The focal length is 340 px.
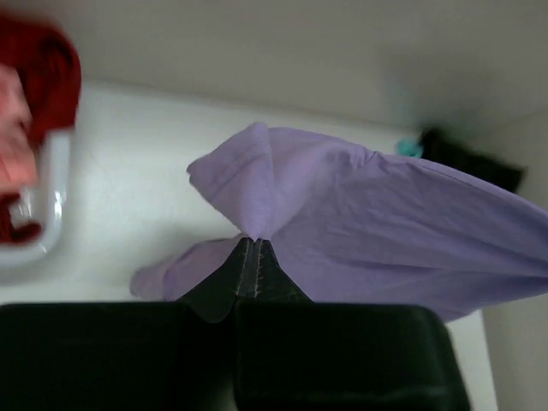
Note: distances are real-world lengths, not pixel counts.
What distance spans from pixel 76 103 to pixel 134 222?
0.169 meters

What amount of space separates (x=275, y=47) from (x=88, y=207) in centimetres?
32.3

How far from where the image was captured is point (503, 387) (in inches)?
28.37

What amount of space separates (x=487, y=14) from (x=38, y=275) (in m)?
0.636

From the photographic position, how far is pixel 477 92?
23.59 inches

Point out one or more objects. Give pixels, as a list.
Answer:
- lavender-purple t-shirt (385,231)

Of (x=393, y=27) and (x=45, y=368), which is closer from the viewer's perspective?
(x=45, y=368)

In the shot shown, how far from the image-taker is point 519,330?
0.707 m

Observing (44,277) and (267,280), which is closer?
(267,280)

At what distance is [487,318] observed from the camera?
73.8 centimetres

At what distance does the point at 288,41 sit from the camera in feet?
1.429

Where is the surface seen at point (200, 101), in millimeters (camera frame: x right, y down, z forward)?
(-104, -167, 523)

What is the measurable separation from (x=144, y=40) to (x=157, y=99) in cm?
9.2

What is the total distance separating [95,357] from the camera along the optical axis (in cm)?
3.1

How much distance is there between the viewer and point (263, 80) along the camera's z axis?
1.700 ft

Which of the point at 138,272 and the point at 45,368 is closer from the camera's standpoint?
the point at 45,368

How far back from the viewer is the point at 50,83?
0.335 meters

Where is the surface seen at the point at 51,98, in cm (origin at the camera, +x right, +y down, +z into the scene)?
(-21.6, -11.1, 33.4)
